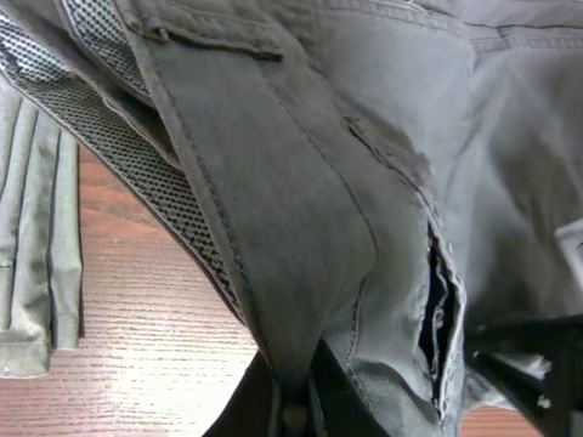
What distance separates pixel <486, 306> from the camera? In inches, please. Say it as you would aloud.
eleven inches
Pick the nearer of pixel <60, 163> and pixel <458, 146>.
pixel <60, 163>
Check whether the distance from the camera to pixel <582, 348> exceeds 10 inches. Reply YES or NO.
NO
If I'm looking through this camera, how far away is pixel <123, 364>? In inches, please. Say it as you would aloud.
ten inches
What's the length of the vector from pixel <486, 306> to pixel <123, 364>? In inches, please. Say it as you would aloud.
ten inches
Find the distance between pixel <419, 39> and the camera. In inches, please. Say it as you would aloud.
ten inches
From this vantage point, how far off is pixel <312, 79>? In inches, please. Say it as you would aloud.
nine inches
Distance between pixel <60, 163> and pixel <312, 79> please
In inches, please. Say it as you would aloud.
six inches
